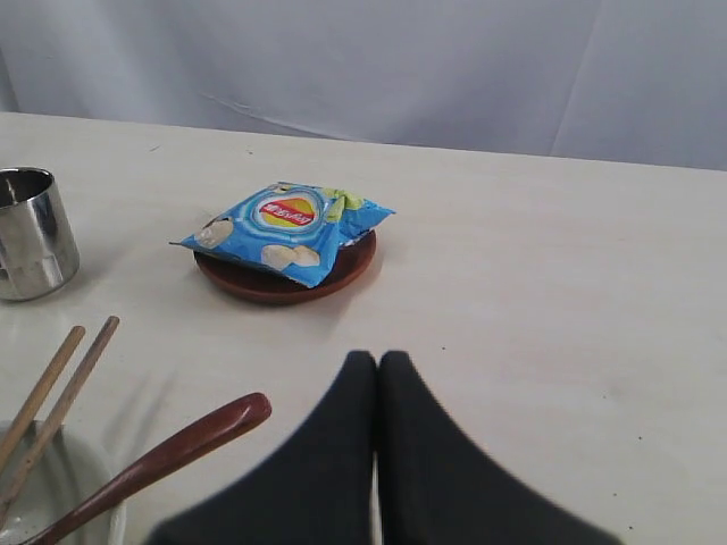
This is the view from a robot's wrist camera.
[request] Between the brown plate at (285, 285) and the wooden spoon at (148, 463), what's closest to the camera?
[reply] The wooden spoon.
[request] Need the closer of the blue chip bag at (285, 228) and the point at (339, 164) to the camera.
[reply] The blue chip bag at (285, 228).
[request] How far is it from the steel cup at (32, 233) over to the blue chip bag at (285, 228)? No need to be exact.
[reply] Approx. 17 cm.
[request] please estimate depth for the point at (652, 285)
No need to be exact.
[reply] Approx. 46 cm.
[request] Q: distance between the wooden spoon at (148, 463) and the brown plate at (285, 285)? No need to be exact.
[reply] Approx. 20 cm.
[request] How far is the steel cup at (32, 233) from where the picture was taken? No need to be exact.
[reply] Approx. 39 cm.
